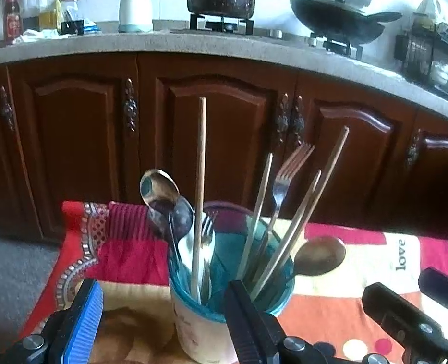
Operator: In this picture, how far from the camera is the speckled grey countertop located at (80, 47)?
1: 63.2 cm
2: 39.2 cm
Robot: 1
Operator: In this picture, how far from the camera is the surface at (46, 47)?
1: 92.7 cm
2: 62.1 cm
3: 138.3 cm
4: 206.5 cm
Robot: 2
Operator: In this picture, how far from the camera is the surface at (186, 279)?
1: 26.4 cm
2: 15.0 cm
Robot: 1
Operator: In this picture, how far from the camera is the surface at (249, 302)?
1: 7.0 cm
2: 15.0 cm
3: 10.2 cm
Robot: 3
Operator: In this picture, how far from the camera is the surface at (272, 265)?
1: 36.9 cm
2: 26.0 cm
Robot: 2
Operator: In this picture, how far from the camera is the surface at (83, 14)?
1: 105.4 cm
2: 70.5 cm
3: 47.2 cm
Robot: 1
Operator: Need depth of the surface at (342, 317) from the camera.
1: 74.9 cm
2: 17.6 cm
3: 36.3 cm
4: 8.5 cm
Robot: 3
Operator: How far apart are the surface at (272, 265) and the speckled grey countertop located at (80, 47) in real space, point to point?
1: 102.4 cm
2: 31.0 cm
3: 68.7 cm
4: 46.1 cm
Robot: 3
